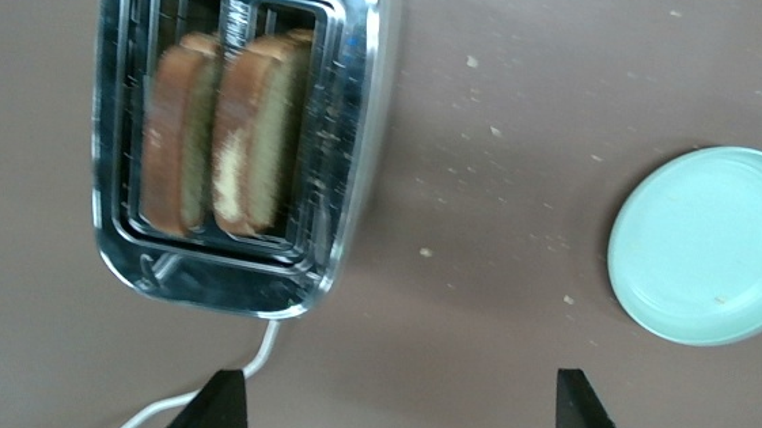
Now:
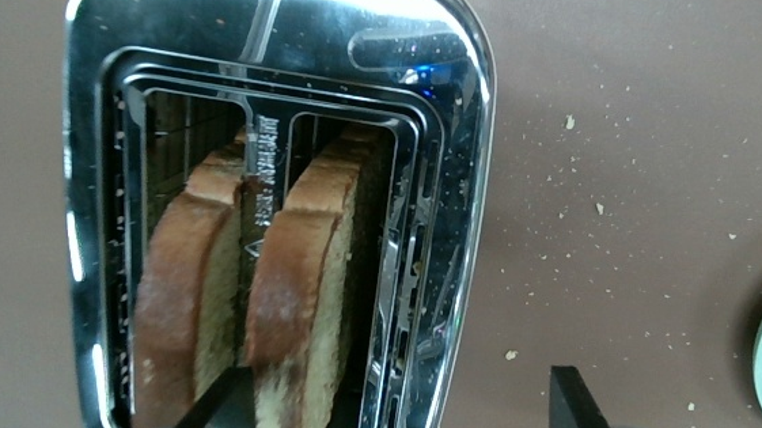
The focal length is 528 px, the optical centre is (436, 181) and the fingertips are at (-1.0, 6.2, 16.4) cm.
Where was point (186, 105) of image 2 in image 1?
[181, 2]
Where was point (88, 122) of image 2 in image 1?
out of view
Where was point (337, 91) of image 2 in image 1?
out of view
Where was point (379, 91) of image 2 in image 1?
out of view
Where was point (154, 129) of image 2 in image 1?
[159, 11]
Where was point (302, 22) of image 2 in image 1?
out of view
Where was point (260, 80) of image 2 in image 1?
out of view
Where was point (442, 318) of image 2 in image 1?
[348, 146]
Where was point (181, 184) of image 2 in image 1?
[175, 43]
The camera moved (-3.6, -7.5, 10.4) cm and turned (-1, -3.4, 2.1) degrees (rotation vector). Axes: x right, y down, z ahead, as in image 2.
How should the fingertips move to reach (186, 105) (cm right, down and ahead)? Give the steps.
Match in image 1: (181, 2)
Lens distortion: small
Corrected for the turn = (181, 2) rotated by (1, 3.4, -2.1) degrees = (211, 5)
Shift in y = 5 − 105 = -100 px
Pixels from centre = 5 − 181 = -176 px
Depth = (focal length × move down − pixels from centre × move ahead) / shift = (528 × (-7.5) − (-176) × 10.4) / (-100) = (-3960 − (-1830.4)) / (-100) = -2129.6 / (-100) = 21.3 cm
Right of the camera = (x − centre x) × depth / focal length = (186 − 436) × 21.3 / 528 = -10.1 cm
Down from the camera = (y − centre y) × depth / focal length = (105 − 181) × 21.3 / 528 = -3.1 cm
From the fingertips = (right, down, depth) − fingertips = (-10.1, -3.1, 21.3) − (-1.0, 6.2, 16.4) = (-9.1, -9.3, 4.9) cm
If I closed now, would that point be between the fingertips? no
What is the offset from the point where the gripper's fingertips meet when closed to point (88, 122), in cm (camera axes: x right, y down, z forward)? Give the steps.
Match in image 1: out of view, so can't triangulate
Depth by eye ≈ 18.0 cm
Right of the camera = (x − centre x) × depth / focal length = (88 − 436) × 18.0 / 528 = -11.9 cm
Down from the camera = (y − centre y) × depth / focal length = (122 − 181) × 18.0 / 528 = -2.0 cm
From the fingertips = (right, down, depth) − fingertips = (-11.9, -2.0, 18.0) − (-1.0, 6.2, 16.4) = (-10.9, -8.2, 1.6) cm
If I closed now, would that point be between the fingertips? no
